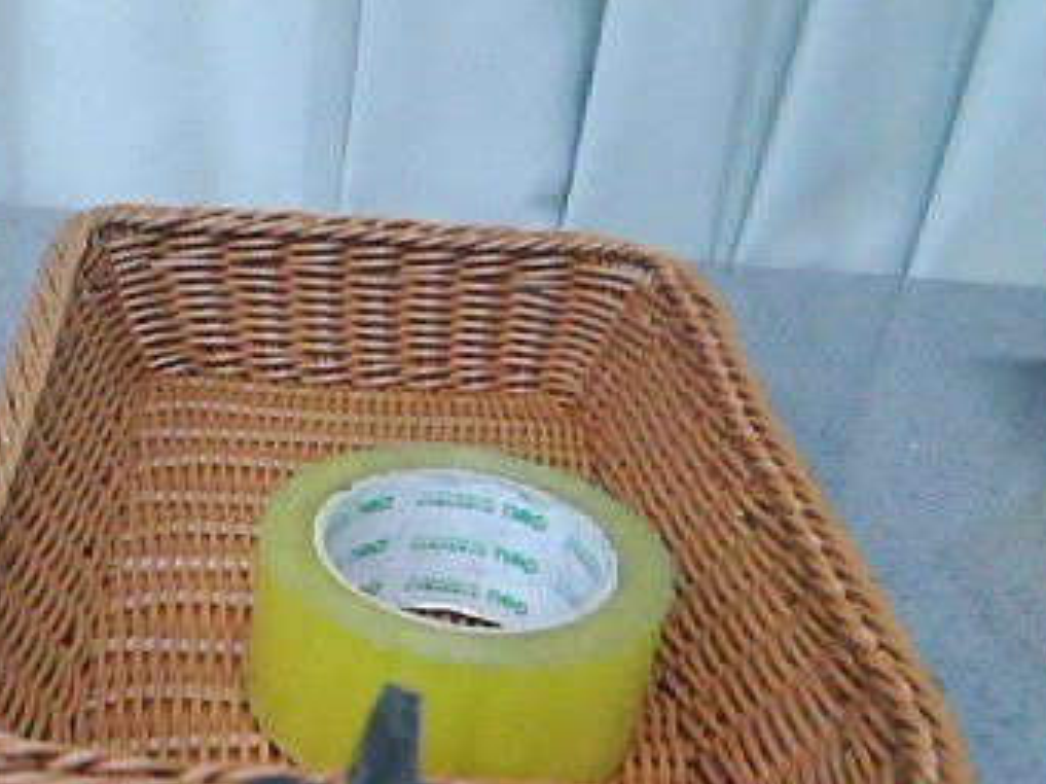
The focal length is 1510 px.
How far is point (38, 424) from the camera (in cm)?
45.1
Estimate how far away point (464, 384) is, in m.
0.60
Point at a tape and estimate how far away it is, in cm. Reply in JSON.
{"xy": [485, 581], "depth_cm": 44.4}
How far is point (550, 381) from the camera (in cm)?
60.3
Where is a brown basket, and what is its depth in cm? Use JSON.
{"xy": [205, 350], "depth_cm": 59.3}
